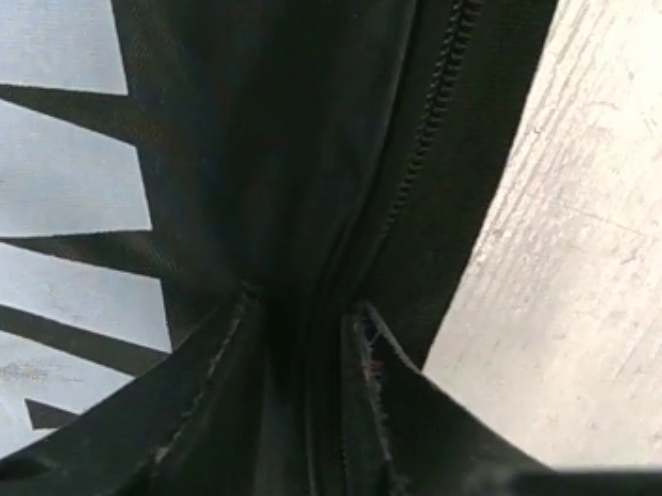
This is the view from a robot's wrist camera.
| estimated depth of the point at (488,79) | 128 millimeters. |
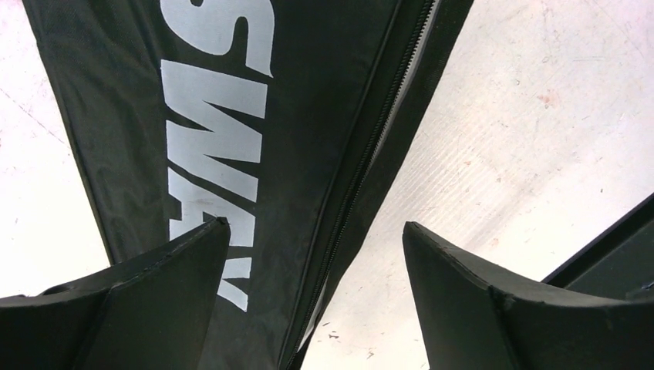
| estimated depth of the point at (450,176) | 205 millimeters. |
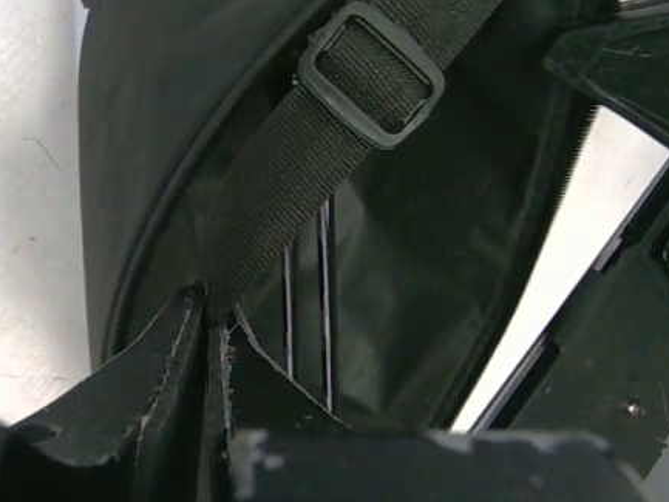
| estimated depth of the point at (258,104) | 131 millimeters. |
